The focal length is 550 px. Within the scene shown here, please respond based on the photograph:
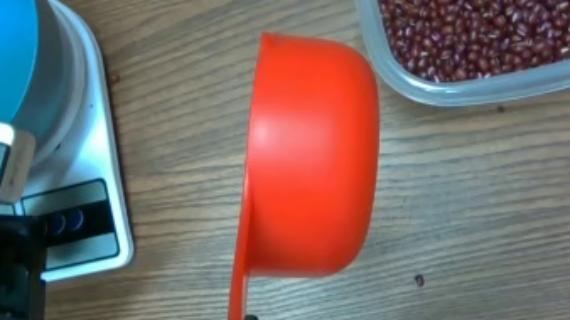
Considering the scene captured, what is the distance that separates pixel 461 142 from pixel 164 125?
0.670ft

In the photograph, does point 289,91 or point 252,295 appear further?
point 252,295

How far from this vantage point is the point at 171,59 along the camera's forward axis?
40.4cm

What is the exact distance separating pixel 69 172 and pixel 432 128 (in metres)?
0.25

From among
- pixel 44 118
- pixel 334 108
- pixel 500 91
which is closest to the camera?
pixel 334 108

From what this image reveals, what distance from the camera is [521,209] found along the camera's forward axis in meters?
0.35

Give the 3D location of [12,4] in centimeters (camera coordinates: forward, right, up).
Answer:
(37.9, -19.3, 11.0)

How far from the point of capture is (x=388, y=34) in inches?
13.27

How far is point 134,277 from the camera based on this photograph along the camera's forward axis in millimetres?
380

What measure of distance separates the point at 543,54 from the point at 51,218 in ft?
1.08

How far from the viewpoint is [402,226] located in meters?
0.36

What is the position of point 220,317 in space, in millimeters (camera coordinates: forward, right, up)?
(366, -44, -107)

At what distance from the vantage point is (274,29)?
1.295 feet

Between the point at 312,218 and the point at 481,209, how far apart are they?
265 mm

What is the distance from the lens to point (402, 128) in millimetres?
368

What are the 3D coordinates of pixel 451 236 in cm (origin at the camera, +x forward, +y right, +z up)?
(35.2, 10.4, -4.9)

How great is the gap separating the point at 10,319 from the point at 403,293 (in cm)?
23.2

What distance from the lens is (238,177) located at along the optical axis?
380 millimetres

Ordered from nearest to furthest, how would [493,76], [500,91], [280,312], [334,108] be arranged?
[334,108]
[500,91]
[493,76]
[280,312]

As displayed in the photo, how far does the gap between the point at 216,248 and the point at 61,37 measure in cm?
17.5

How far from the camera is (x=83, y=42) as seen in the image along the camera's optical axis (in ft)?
1.28

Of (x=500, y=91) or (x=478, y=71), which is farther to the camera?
(x=478, y=71)

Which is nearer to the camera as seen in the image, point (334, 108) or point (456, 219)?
point (334, 108)
